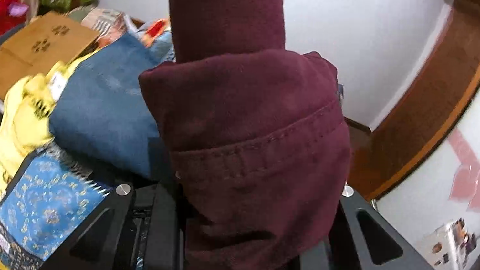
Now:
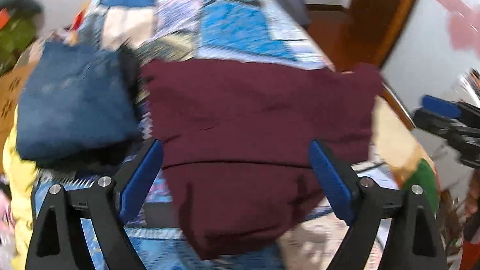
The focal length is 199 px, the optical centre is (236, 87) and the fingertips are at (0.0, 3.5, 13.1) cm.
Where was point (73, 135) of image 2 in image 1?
[125, 151]
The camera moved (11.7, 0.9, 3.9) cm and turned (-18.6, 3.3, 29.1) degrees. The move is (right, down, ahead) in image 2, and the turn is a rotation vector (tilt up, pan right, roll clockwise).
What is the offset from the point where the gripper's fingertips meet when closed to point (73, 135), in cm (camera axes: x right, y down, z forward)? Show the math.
Match in image 1: (125, 151)
Lens distortion: too large to triangulate
Estimated depth ≈ 21.1 cm
Right of the camera ≈ -23.7 cm
Down from the camera ≈ 6.9 cm
From the fingertips = (right, down, depth) − fingertips = (-23.7, 6.9, 21.1) − (0.0, 3.5, 13.1) = (-23.7, 3.4, 8.0) cm
Would closing now pinch that exact spot? no
